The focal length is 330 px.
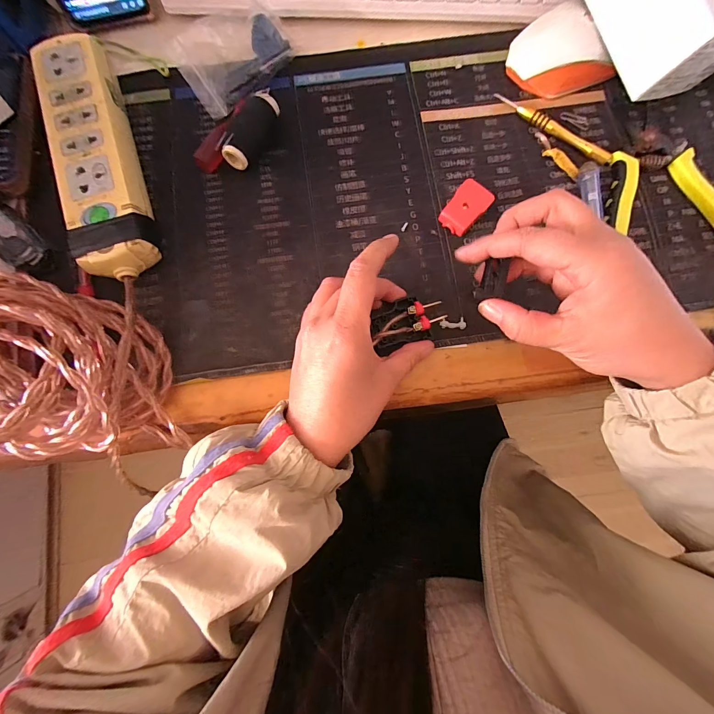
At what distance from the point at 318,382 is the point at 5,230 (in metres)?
0.30

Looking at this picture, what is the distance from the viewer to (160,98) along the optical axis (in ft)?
1.02

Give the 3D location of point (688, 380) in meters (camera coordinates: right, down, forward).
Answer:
(0.186, 0.013, 0.187)

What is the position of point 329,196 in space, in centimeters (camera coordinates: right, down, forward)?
(-2.4, -14.0, 29.1)

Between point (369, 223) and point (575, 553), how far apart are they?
0.35 m

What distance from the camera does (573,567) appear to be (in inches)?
11.55

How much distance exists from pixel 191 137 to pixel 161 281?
13.6 cm

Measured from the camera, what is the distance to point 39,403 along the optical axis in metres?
0.22

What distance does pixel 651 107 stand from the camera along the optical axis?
1.000 ft

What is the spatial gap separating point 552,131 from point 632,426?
258 millimetres

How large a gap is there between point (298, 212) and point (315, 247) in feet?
0.12

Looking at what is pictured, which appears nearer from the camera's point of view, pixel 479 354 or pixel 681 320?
pixel 681 320

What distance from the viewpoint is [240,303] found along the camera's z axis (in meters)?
0.28

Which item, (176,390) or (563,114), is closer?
(176,390)

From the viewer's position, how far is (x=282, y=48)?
11.95 inches

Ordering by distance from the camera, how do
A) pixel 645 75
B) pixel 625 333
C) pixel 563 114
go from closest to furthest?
pixel 625 333 → pixel 645 75 → pixel 563 114

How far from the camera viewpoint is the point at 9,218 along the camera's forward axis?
0.28 meters

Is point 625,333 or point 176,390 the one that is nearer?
point 625,333

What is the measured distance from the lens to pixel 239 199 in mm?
289

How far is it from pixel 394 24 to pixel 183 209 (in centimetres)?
26.2

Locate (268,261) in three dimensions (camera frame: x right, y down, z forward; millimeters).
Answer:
(-75, -80, 282)

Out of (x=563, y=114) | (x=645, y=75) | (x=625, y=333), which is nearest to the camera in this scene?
(x=625, y=333)

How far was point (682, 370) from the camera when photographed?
18.6cm
